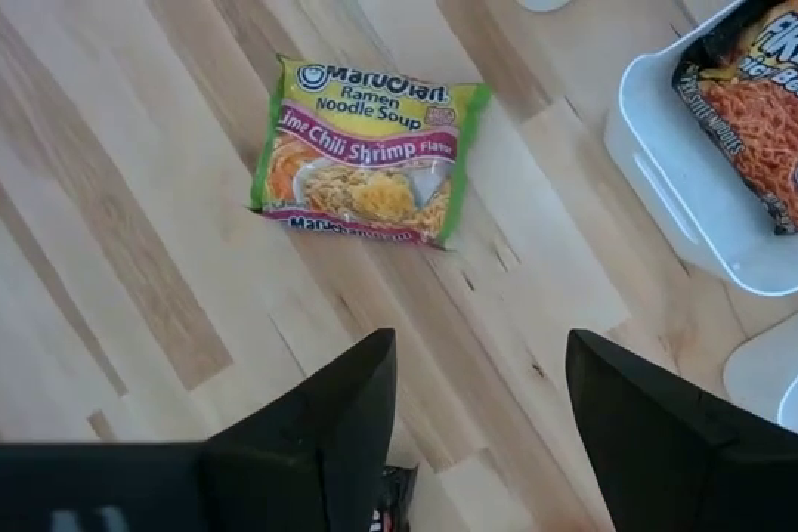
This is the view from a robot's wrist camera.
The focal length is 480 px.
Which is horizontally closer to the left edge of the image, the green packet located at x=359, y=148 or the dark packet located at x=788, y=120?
The green packet.
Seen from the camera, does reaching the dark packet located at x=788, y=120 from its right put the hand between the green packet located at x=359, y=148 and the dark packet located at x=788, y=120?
No.
